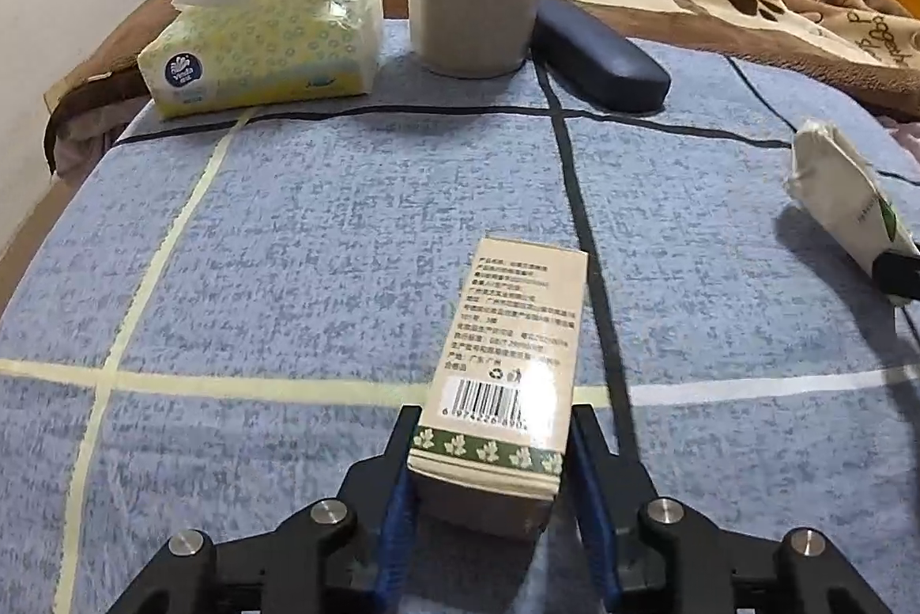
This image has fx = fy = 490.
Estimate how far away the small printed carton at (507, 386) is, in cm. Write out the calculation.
True span ≈ 3.0 cm
Opposite edges: (436, 371), (573, 400)
Span in the image = √((573 − 436)² + (400 − 371)²) = 140 px
Distance = focal length × true span ÷ span in the image = 490 × 3.0 ÷ 140 = 10.5 cm
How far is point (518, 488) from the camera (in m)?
0.087
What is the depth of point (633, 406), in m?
0.140
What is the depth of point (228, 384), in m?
0.131
